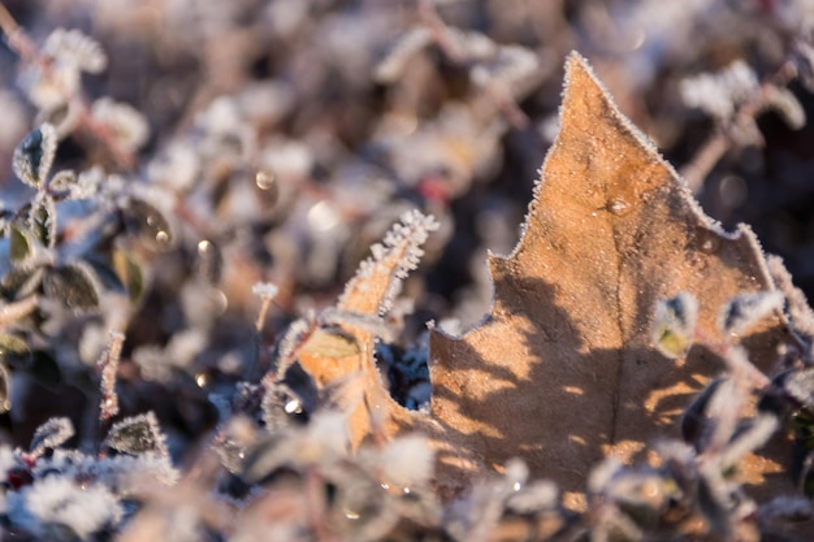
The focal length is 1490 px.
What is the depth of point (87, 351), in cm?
33.3
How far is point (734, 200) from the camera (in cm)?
45.9
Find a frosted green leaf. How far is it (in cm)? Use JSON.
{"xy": [35, 155], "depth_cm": 30.9}
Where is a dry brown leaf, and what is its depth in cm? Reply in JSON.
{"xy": [577, 316], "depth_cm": 28.6}
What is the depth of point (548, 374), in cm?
28.9
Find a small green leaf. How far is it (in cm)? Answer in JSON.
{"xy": [675, 325], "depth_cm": 25.8}
